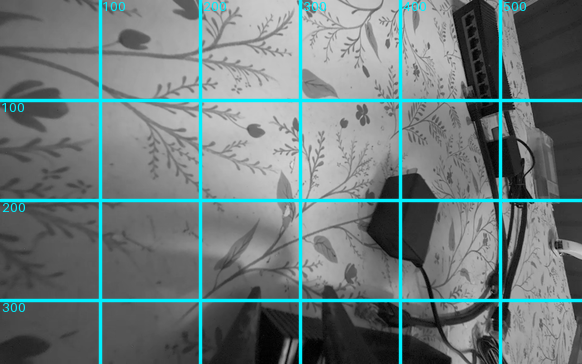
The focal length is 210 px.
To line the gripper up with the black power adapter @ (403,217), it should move 7 cm to the right and 1 cm up.
